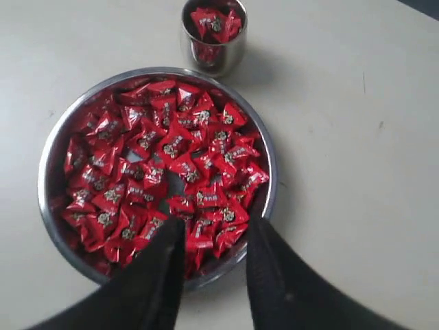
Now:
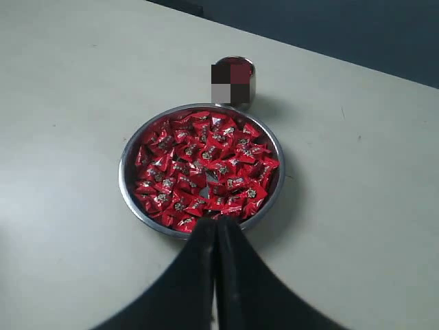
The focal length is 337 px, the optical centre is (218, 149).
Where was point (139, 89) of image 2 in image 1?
[74, 23]
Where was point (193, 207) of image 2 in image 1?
[148, 237]
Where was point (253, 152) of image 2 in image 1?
[235, 155]
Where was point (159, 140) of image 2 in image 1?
[99, 128]
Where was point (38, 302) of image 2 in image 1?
out of view
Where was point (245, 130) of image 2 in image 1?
[225, 114]
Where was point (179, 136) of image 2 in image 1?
[130, 118]
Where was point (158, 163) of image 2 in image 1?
[98, 163]
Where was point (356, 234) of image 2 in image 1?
[357, 270]
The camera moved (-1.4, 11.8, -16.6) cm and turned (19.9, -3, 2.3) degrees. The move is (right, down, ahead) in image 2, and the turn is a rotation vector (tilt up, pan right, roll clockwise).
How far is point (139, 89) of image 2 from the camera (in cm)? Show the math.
In image 1: (74, 23)
Lens distortion: small
With the camera's turn undone = (74, 23) rotated by (-19.9, 3, -2.3) degrees = (100, 152)
Disparity in y = 152 - 89 = 63 px
Pixels from centre = 152 - 149 = 3 px
Depth = (focal length · move down - pixels from centre · move ahead) / disparity = (337 · 11.8 - 3 · (-16.6)) / 63 = (3976.6 - (-49.8)) / 63 = 4026.4 / 63 = 63.9 cm
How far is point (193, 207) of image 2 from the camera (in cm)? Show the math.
In image 1: (148, 237)
Lens distortion: small
With the camera's turn undone = (148, 237) rotated by (-19.9, 3, -2.3) degrees = (163, 382)
Disparity in y = 382 - 207 = 175 px
Pixels from centre = 382 - 149 = 233 px
Depth = (focal length · move down - pixels from centre · move ahead) / disparity = (337 · 11.8 - 233 · (-16.6)) / 175 = (3976.6 - (-3867.8)) / 175 = 7844.4 / 175 = 44.8 cm
